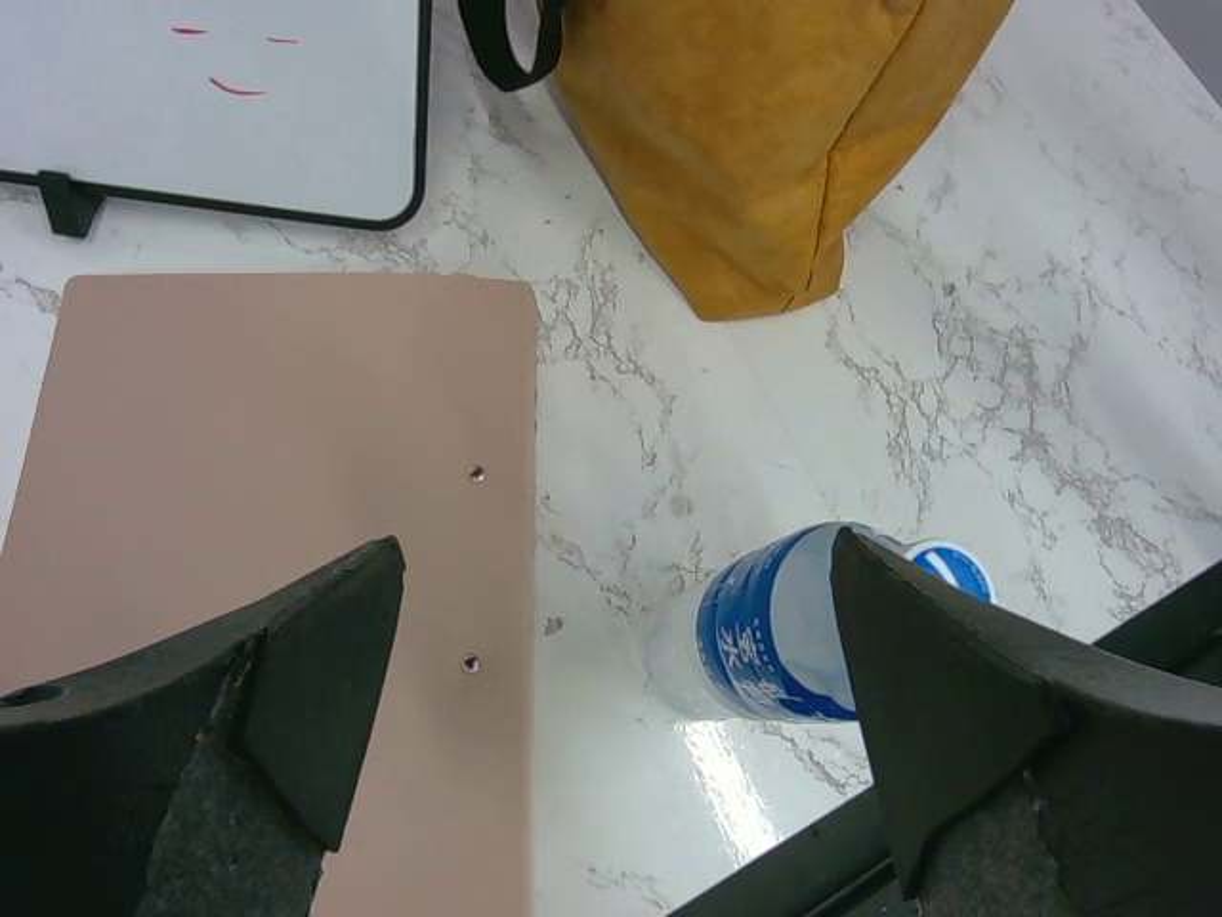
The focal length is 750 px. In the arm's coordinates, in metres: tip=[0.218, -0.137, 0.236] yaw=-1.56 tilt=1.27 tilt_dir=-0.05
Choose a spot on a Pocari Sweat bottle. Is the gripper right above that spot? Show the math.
Pocari Sweat bottle: pixel (745, 644)
Where the gripper would land: (533, 670)
Error right in the image ≈ 0.058 m
Error up in the image ≈ -0.004 m
Image right, in the arm's axes = (cos(yaw), sin(yaw)) = (cos(-1.56), sin(-1.56)) = (0.011, -1.000)
Image up, in the arm's axes = (-sin(yaw), cos(yaw)) = (1.000, 0.011)
Move = error right × image right + error up × image up = 0.058 × (0.011, -1.000) + (-0.004) × (1.000, 0.011) = (-0.003, -0.058) m
Target = tip + move = (0.218, -0.137) + (-0.003, -0.058) = (0.215, -0.195) m
Distance to move = √((-0.003)² + (-0.058)²) = 0.058 m
Lined up (within 0.02 m)? 0.058 ≥ 0.02, so no
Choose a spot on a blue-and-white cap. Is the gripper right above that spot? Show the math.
Blue-and-white cap: pixel (944, 558)
Where the gripper would land: (533, 670)
Error right in the image ≈ 0.089 m
Error up in the image ≈ 0.009 m
Image right, in the arm's axes = (cos(yaw), sin(yaw)) = (cos(-1.56), sin(-1.56)) = (0.011, -1.000)
Image up, in the arm's axes = (-sin(yaw), cos(yaw)) = (1.000, 0.011)
Move = error right × image right + error up × image up = 0.089 × (0.011, -1.000) + 0.009 × (1.000, 0.011) = (0.010, -0.089) m
Target = tip + move = (0.218, -0.137) + (0.010, -0.089) = (0.228, -0.226) m
Distance to move = √(0.010² + (-0.089)²) = 0.090 m
Lined up (within 0.02 m)? 0.090 ≥ 0.02, so no
